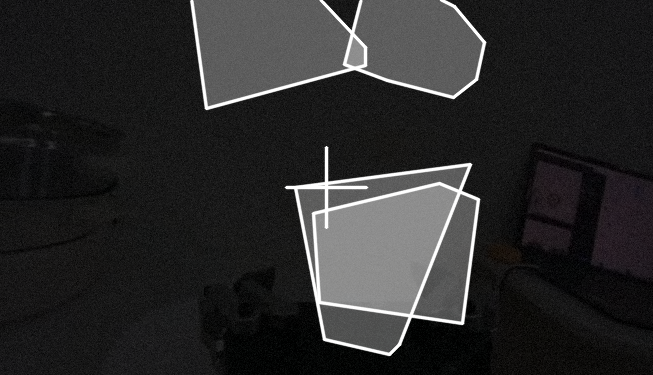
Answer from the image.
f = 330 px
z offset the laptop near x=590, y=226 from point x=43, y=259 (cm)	33.2
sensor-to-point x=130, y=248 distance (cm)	61.7
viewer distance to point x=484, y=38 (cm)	66.4
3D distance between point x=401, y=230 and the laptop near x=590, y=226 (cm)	40.1
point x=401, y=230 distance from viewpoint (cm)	71.7
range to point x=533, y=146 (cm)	70.5
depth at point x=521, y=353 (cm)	50.8
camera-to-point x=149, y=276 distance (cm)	54.1
